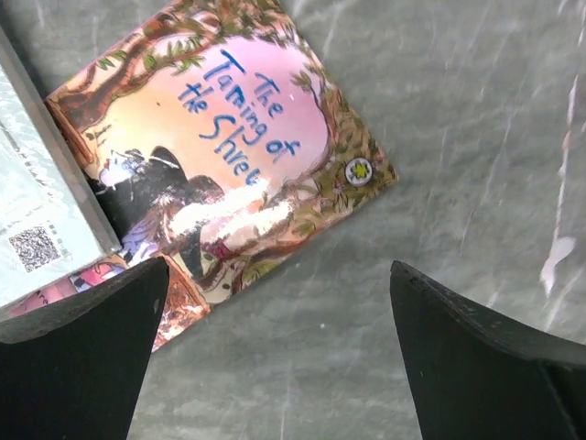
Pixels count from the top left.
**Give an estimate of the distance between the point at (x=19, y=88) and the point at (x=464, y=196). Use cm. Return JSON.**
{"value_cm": 21.7}

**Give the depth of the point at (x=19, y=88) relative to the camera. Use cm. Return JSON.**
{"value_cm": 17.0}

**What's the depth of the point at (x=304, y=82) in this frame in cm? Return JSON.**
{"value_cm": 18.5}

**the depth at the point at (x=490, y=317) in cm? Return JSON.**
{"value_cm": 9.1}

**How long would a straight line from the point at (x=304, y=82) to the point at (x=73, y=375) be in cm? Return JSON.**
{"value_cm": 15.0}

